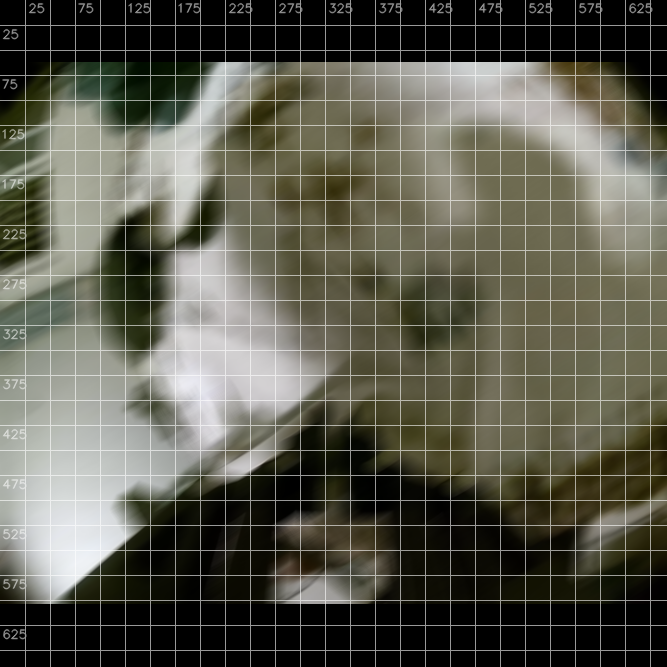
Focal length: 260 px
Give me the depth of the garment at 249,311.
265 millimeters
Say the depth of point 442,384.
183 millimeters
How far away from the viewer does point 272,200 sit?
212 millimeters
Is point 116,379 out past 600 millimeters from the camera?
yes
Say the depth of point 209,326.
352 millimeters
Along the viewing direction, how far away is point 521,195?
103 millimeters
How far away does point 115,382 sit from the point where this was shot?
1501 millimeters
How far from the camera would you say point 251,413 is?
345 millimeters
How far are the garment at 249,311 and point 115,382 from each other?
2071 millimeters
